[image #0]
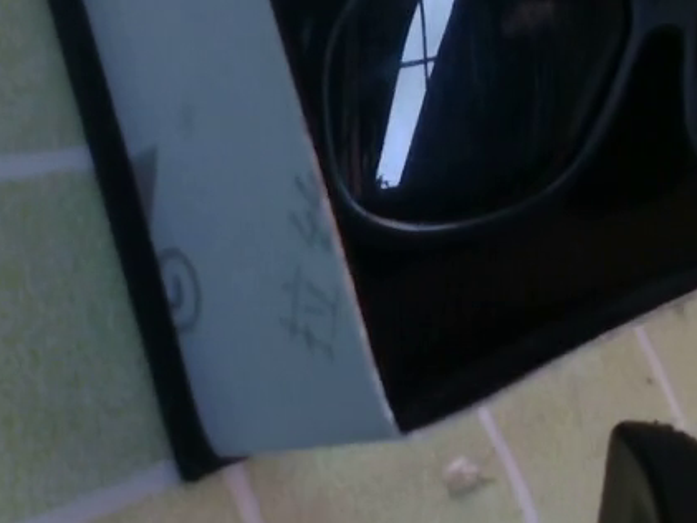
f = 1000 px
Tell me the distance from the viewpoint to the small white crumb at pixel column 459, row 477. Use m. 0.180
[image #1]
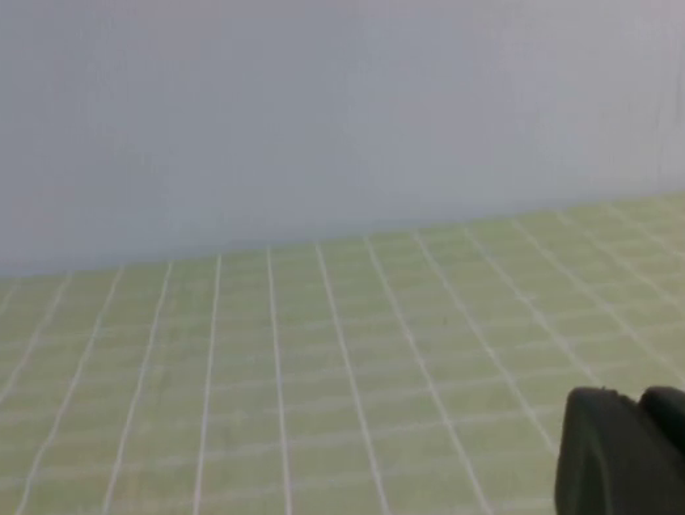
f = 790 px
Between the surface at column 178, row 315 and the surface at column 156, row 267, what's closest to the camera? surface at column 178, row 315
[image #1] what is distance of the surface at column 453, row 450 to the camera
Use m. 0.398
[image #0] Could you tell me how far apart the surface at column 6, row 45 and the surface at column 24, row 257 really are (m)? 0.031
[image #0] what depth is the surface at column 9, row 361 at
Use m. 0.138
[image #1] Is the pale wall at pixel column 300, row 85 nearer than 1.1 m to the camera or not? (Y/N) Y
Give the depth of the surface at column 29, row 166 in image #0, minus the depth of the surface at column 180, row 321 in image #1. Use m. -0.433
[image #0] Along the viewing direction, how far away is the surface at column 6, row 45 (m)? 0.144
